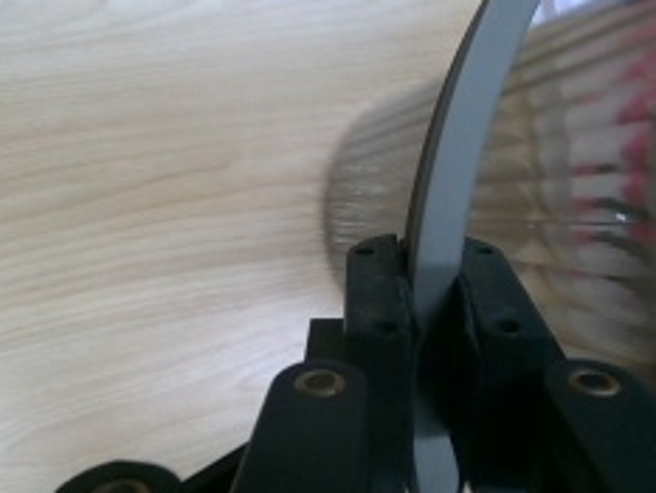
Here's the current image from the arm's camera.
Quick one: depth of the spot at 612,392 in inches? 2.7 inches
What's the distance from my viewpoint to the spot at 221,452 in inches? 14.2 inches
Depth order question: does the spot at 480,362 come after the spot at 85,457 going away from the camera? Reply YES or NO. NO
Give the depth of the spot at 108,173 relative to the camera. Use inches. 12.9 inches
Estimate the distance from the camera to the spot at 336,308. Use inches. 15.1 inches
